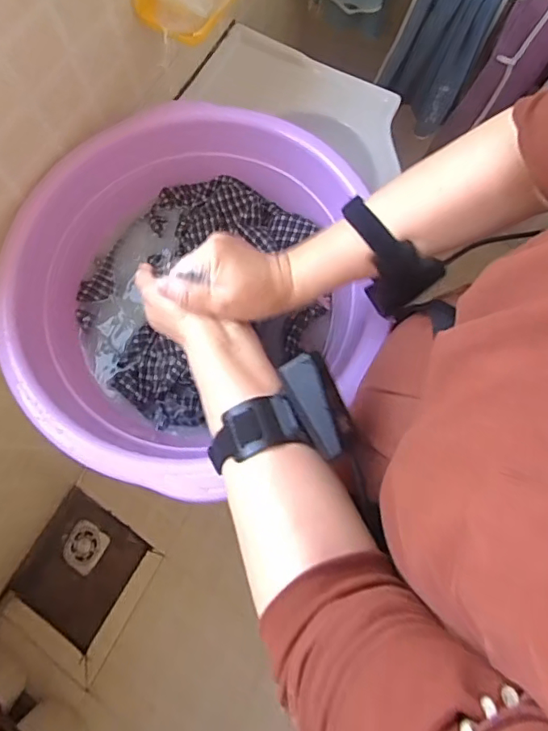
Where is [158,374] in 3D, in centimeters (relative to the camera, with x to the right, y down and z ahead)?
(-14.2, -1.1, 62.8)

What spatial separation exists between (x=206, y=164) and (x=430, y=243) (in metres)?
0.354

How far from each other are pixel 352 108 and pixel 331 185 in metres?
0.269

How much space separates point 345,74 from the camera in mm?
741

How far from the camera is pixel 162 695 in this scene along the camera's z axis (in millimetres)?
1381

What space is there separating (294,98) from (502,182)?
0.487 m

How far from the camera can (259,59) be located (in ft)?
2.422

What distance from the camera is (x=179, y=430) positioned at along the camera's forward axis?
2.073 ft

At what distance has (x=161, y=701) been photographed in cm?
137.6

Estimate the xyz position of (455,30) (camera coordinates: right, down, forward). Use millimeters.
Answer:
(307, -578, 761)

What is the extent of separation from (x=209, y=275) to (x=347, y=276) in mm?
117

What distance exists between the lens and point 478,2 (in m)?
0.705

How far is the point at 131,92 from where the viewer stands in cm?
62.6

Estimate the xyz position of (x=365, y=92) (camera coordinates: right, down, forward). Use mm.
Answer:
(146, -455, 745)

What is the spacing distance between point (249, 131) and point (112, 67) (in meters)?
0.203

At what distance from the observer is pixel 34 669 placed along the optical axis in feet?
4.109

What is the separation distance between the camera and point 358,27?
2.739ft
